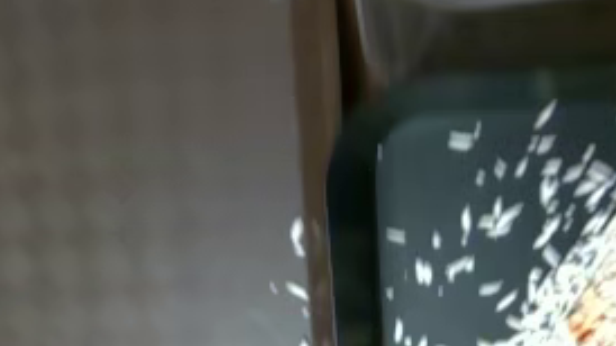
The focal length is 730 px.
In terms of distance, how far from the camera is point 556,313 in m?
0.212

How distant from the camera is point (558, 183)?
0.688 ft

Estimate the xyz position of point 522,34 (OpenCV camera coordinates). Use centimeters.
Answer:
(5.7, -3.6, 20.7)

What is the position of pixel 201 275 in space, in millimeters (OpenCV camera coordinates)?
(-34, 32, 227)

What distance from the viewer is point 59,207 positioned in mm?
233

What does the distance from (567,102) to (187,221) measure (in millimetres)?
114

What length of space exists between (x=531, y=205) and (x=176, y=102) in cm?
10.8

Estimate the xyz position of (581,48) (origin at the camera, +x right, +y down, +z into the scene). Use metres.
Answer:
(0.072, -0.032, 0.205)

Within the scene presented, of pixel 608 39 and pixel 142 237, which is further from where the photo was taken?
pixel 142 237

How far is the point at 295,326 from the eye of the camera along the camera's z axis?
0.224 m

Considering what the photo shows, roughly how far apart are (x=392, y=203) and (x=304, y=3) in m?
0.063

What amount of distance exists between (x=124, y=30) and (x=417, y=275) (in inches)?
4.55

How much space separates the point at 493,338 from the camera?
0.215 metres

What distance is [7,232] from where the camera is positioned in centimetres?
23.6

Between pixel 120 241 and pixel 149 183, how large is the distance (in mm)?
22

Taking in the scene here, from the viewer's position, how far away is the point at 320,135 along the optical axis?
0.217m

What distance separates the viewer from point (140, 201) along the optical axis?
228 millimetres

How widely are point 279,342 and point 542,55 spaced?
0.367 feet

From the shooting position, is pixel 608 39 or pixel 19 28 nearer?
pixel 608 39

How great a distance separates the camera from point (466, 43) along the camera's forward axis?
210mm
